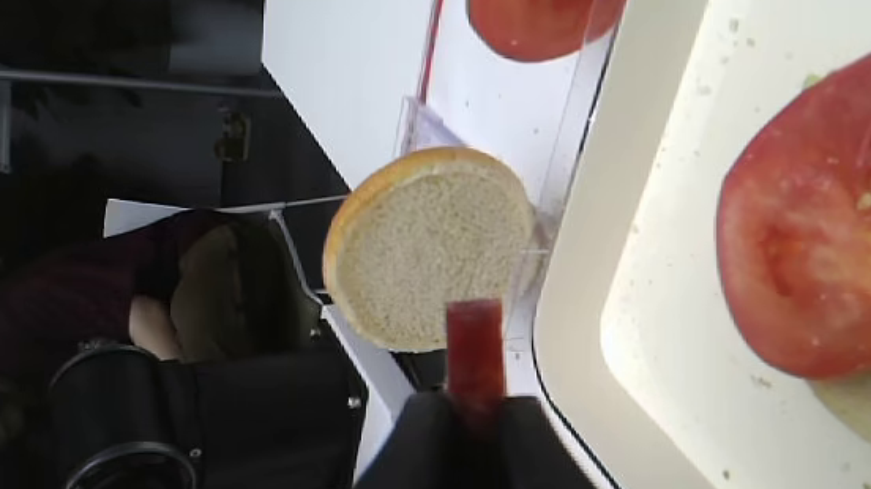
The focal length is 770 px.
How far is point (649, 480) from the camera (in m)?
0.244
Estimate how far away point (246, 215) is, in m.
1.768
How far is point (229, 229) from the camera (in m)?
1.634
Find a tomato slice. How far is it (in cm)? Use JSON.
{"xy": [846, 223], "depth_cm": 16.7}
